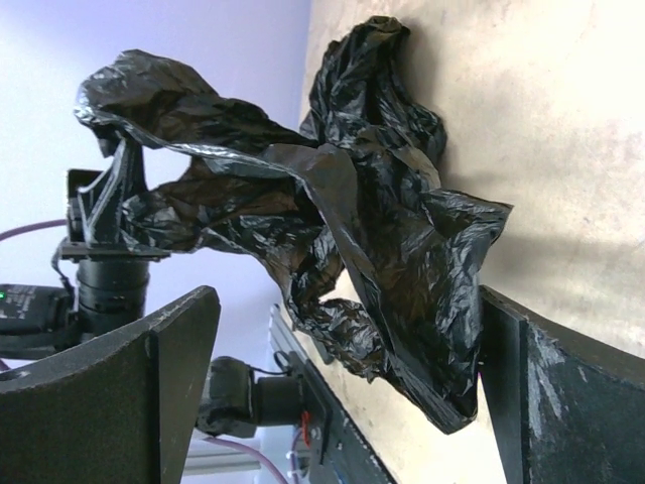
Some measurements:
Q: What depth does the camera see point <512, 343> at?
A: 11 cm
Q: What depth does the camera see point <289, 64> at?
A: 81 cm
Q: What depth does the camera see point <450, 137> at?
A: 31 cm
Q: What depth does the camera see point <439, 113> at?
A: 33 cm
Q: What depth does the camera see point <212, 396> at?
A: 52 cm
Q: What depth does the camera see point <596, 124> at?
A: 19 cm
